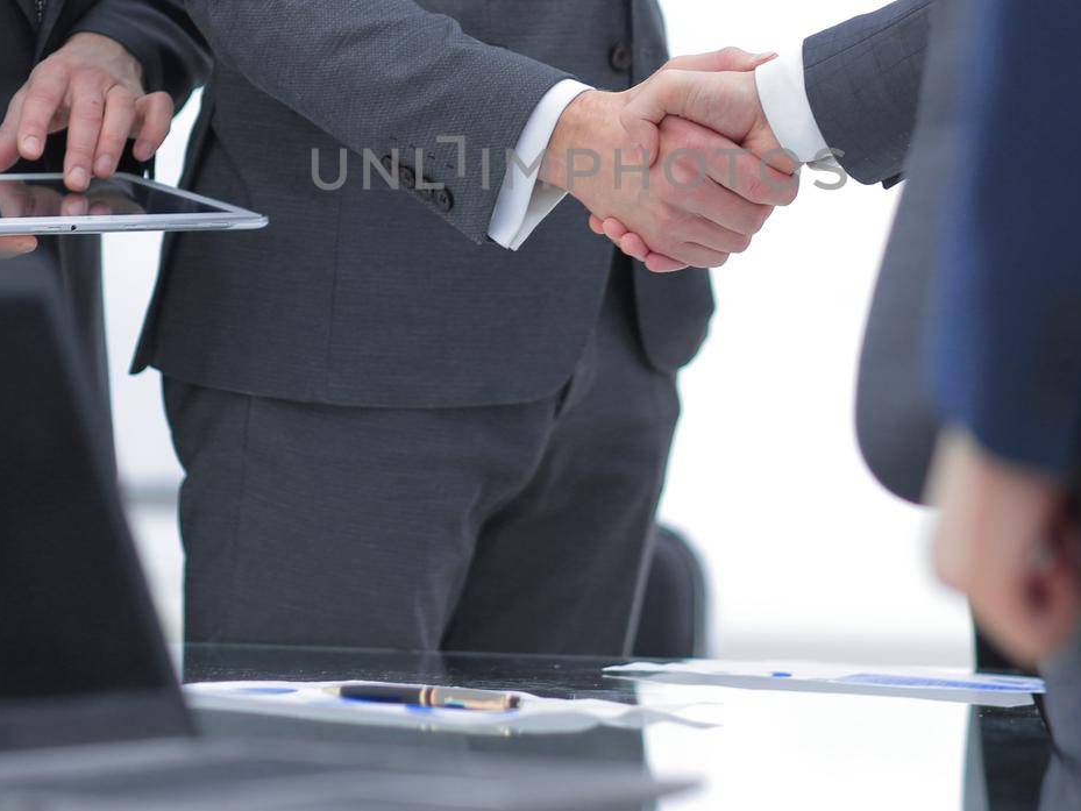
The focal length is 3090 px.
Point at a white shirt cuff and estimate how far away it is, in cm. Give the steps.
Position in the image: (525, 170)
Endpoints: (506, 248), (564, 78)
Size in pixels = √((564 - 506)² + (248 - 78)²) = 180 px
Real size ≈ 13.5 cm
Distance from the camera = focal length × real size / size in pixels = 3090 × 13.5 / 180 = 231.8 cm
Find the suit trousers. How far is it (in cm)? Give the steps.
Position in the image: (431, 512)
Endpoints: (184, 541), (661, 482)
Size in pixels = √((661 - 184)² + (541 - 482)²) = 481 px
Real size ≈ 38.0 cm
Distance from the camera = focal length × real size / size in pixels = 3090 × 38.0 / 481 = 244.1 cm
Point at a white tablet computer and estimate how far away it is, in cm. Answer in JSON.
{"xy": [52, 207], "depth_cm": 222.9}
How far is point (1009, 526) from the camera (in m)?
1.435
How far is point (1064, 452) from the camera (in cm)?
142.0
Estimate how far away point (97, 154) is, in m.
2.429
